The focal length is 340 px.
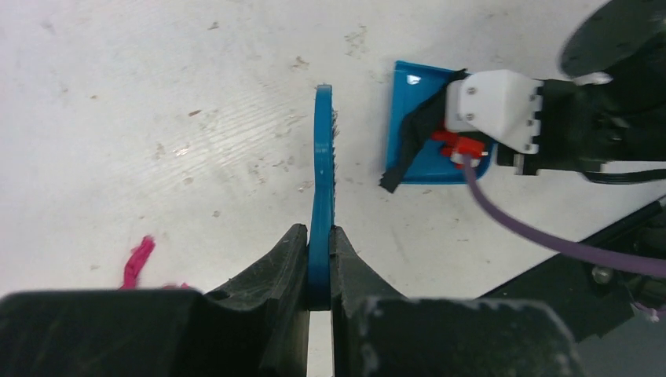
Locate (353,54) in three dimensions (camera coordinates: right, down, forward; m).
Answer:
(0.025, -0.155, 0.381)

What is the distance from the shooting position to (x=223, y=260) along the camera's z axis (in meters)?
0.38

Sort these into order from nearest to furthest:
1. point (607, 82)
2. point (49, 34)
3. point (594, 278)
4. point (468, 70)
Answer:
point (607, 82) → point (49, 34) → point (468, 70) → point (594, 278)

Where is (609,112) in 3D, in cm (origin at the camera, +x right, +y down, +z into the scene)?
(17.0, -4.9, 20.4)

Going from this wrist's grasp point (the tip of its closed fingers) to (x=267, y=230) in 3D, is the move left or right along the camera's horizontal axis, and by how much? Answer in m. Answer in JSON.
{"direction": "left", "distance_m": 0.067}

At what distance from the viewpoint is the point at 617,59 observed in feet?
0.56

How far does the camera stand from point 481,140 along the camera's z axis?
0.26 meters

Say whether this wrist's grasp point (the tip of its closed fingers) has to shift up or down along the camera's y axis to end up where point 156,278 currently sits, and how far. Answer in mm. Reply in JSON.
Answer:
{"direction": "down", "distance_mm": 76}

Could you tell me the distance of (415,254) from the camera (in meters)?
0.42

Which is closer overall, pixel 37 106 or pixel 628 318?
pixel 37 106

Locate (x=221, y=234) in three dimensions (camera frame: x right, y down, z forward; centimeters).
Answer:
(-12.1, 4.6, 37.5)

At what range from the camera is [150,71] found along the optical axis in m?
0.35

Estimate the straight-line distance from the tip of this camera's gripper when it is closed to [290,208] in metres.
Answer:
0.24

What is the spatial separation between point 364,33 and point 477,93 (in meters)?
0.17

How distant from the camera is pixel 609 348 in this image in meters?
0.48

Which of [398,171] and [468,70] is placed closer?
[398,171]

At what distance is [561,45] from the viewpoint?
0.42 m

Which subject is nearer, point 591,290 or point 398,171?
point 398,171

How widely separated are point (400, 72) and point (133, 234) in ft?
1.10

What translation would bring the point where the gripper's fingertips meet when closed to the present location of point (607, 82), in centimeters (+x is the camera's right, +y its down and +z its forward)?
(15.8, -7.8, 3.6)

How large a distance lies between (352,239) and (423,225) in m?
0.09

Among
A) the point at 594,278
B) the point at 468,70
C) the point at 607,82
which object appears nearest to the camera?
the point at 607,82

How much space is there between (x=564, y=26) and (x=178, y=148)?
0.48 meters

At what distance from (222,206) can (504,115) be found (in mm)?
286

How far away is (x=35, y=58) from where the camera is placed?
0.33m

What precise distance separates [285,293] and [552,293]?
0.50 metres

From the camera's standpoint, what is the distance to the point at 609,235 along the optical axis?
0.46 meters
